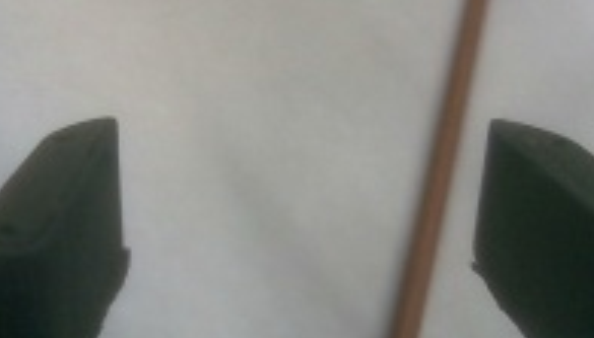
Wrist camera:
<question>Please determine how far apart the spot at pixel [342, 296] and the spot at pixel [205, 178] are. Measure in m.</question>
<answer>Looks like 0.046 metres.</answer>
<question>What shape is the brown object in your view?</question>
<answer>Long, thin and straight</answer>
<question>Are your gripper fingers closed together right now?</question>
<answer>No, they are open with a gap between them.</answer>
<question>How far away does the spot at pixel [205, 178] sit from the point where this was shot (m)?</question>
<answer>Somewhere near 0.173 metres.</answer>
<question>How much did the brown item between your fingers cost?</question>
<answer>Can't tell from the photo</answer>
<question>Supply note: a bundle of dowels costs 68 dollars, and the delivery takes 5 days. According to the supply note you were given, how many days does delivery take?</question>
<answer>The note says delivery takes 5 days.</answer>
<question>From the camera, how far is the spot at pixel [275, 309] (m)?</question>
<answer>Its depth is about 0.170 metres.</answer>
